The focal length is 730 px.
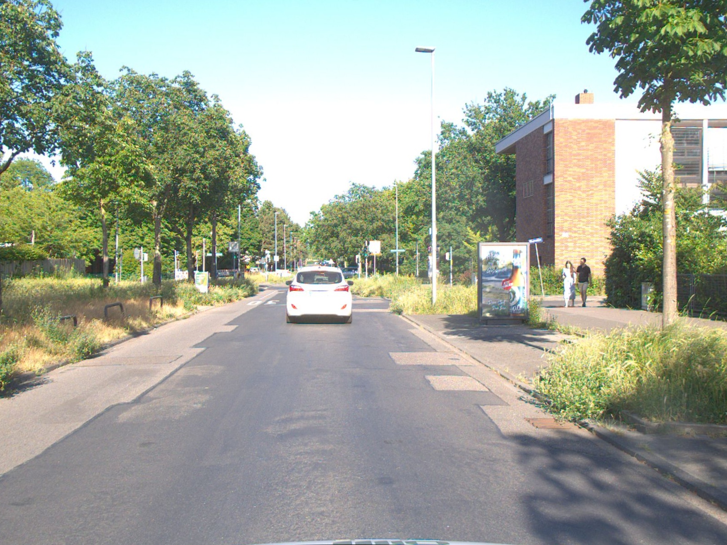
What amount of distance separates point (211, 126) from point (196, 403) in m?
25.9

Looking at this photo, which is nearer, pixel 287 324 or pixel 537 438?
pixel 537 438

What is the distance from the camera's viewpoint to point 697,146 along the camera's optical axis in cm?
4293

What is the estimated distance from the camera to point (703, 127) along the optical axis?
140 ft

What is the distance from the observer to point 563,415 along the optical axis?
25.9 feet

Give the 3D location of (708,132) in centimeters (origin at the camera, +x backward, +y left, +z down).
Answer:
(-4282, -2000, -774)

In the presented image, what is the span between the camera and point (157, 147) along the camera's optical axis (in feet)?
102

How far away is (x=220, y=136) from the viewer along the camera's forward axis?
3556 cm

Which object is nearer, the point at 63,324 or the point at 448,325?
the point at 63,324

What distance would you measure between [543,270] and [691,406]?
104 feet

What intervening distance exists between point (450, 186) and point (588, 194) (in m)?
21.8

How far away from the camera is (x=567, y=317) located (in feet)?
62.9

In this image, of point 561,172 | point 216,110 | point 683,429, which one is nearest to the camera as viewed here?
point 683,429

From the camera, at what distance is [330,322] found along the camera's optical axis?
19765 mm

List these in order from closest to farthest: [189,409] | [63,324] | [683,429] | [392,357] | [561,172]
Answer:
[683,429] < [189,409] < [392,357] < [63,324] < [561,172]

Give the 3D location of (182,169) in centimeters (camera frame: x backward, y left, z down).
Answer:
(-3096, 766, -418)

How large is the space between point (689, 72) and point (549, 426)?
15.2ft

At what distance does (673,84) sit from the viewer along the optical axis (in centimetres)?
888

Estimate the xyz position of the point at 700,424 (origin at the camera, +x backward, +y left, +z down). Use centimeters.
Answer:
(-679, -309, 133)

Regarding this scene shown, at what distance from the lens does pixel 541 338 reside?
49.3ft

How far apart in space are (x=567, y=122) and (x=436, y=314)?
76.1 ft

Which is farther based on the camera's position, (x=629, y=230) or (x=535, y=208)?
(x=535, y=208)

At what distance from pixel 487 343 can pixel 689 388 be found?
7636mm
